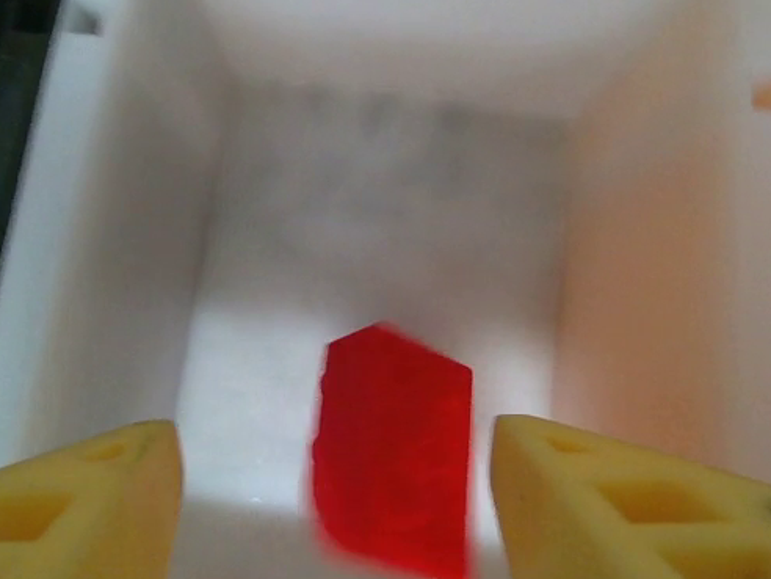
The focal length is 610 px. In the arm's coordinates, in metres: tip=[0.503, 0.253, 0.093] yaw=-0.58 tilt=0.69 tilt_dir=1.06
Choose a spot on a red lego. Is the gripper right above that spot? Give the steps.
Red lego: pixel (390, 451)
Where the gripper would land: (344, 427)
Gap right in the image ~ 0.010 m
Gap up in the image ~ -0.004 m
Image right, in the arm's axes = (cos(yaw), sin(yaw)) = (cos(-0.58), sin(-0.58)) = (0.836, -0.548)
Image up, in the arm's axes = (-sin(yaw), cos(yaw)) = (0.548, 0.836)
Move = gap right * image right + gap up * image up = 0.010 * (0.836, -0.548) + (-0.004) * (0.548, 0.836) = (0.006, -0.009) m
New position = tip + move = (0.503, 0.253) + (0.006, -0.009) = (0.509, 0.244) m
Length of the move = sqrt(0.006**2 + (-0.009)**2) = 0.011 m
Lined up (within 0.02 m)? 0.011 < 0.02, so yes
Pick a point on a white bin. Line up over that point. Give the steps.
White bin: pixel (450, 11)
Where the gripper would land: (344, 427)
Gap right in the image ~ 0.025 m
Gap up in the image ~ 0.084 m
Image right, in the arm's axes = (cos(yaw), sin(yaw)) = (cos(-0.58), sin(-0.58)) = (0.836, -0.548)
Image up, in the arm's axes = (-sin(yaw), cos(yaw)) = (0.548, 0.836)
Move = gap right * image right + gap up * image up = 0.025 * (0.836, -0.548) + 0.084 * (0.548, 0.836) = (0.067, 0.057) m
New position = tip + move = (0.503, 0.253) + (0.067, 0.057) = (0.570, 0.310) m
Length of the move = sqrt(0.067**2 + 0.057**2) = 0.088 m
Lined up to begin with (within 0.02 m)? 0.088 >= 0.02, so no
